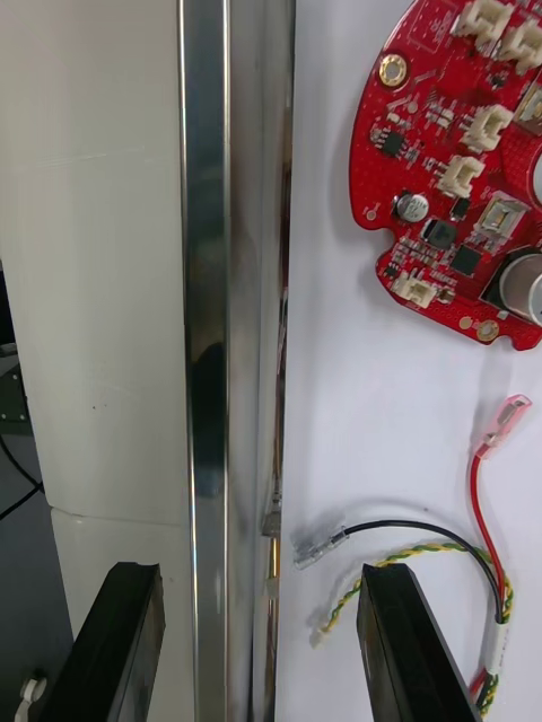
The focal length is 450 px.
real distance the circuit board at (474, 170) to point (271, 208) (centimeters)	5
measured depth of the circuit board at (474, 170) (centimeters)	10
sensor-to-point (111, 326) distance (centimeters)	14
